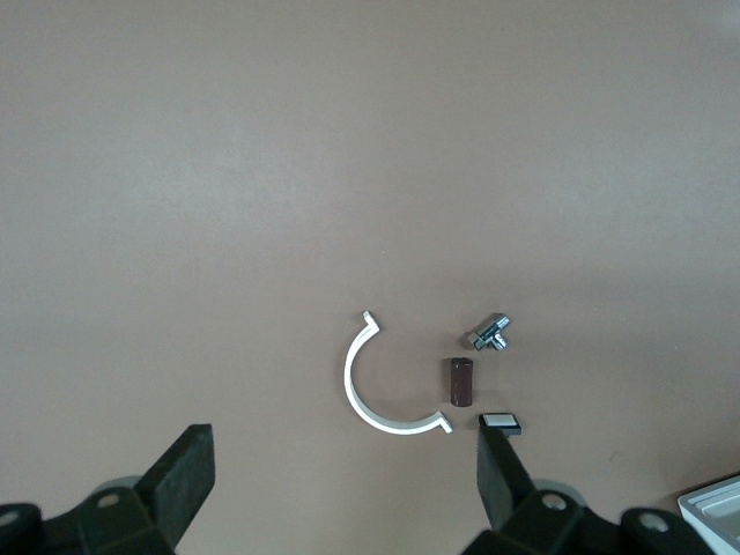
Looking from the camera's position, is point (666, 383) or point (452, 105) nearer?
point (452, 105)

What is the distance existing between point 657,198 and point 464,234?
10.34 inches

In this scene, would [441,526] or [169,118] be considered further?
[441,526]

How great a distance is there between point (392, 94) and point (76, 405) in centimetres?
60.4

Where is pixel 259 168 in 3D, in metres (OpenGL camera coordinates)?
(-0.149, 0.149, -0.583)

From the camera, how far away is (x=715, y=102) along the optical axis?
1.897 ft

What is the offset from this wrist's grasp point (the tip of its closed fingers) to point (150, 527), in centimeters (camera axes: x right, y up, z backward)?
(-3.5, 1.2, 7.3)

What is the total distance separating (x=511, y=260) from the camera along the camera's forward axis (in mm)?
601

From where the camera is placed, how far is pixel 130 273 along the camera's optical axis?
0.598 metres

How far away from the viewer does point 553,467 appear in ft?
2.095

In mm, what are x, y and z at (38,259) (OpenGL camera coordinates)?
(-448, 31, -594)

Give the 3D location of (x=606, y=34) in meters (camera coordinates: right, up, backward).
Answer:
(0.297, 0.317, -0.566)

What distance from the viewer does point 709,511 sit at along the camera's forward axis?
0.619m

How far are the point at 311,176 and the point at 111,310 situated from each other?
32.7 centimetres

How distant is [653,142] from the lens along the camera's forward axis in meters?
0.584

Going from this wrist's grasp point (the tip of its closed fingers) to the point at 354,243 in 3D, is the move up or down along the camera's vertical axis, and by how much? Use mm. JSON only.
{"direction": "up", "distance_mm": 114}

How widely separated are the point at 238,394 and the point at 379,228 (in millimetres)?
301

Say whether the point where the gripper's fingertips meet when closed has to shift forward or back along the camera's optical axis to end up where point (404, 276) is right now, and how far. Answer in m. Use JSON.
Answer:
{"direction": "forward", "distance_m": 0.438}

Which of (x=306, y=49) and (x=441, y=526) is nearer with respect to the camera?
(x=306, y=49)

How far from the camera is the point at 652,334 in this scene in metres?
0.616

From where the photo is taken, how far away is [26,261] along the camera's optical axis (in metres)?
0.595

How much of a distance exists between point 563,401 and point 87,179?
711 mm

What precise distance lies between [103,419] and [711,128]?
912 millimetres

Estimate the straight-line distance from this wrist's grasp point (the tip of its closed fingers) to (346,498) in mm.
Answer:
539

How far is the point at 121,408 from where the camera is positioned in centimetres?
62.2
